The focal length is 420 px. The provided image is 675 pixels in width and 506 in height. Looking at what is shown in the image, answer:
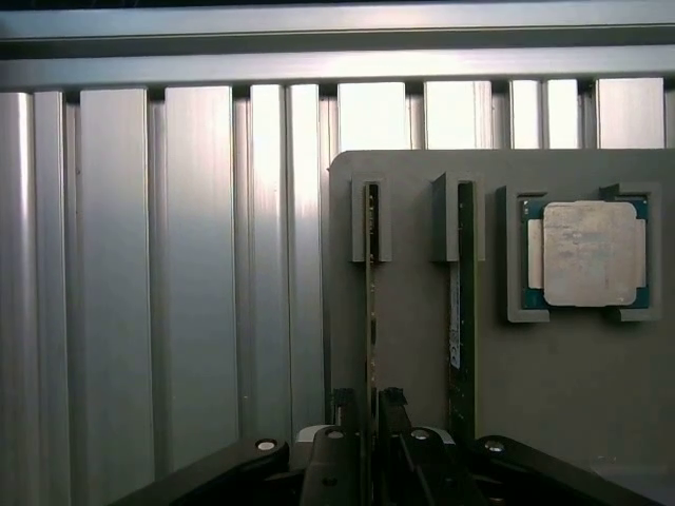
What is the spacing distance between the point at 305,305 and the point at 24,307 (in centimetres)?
13.1

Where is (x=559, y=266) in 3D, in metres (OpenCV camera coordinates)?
(0.091, 0.003, 0.169)

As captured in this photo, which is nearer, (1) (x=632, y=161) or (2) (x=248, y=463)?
(2) (x=248, y=463)

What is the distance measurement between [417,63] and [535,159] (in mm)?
70

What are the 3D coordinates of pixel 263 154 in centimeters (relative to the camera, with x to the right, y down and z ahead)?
(-3.4, -4.8, 19.2)

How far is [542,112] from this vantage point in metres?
0.19

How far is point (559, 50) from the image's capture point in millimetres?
192

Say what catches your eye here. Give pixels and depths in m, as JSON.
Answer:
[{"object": "table", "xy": [190, 264], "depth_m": 0.191}, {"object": "holder", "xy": [410, 317], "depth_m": 0.182}]

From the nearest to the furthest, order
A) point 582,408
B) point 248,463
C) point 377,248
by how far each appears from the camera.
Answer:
point 248,463, point 377,248, point 582,408

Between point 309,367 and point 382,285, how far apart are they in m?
0.05

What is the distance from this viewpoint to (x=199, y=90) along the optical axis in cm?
19.2

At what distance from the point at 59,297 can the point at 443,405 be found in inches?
7.17

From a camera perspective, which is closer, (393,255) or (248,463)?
(248,463)

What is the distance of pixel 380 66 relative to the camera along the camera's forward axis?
7.55 inches

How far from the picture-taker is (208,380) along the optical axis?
0.19 metres

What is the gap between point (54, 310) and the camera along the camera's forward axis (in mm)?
192

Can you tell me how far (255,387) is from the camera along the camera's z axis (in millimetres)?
190

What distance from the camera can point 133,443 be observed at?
0.622 feet
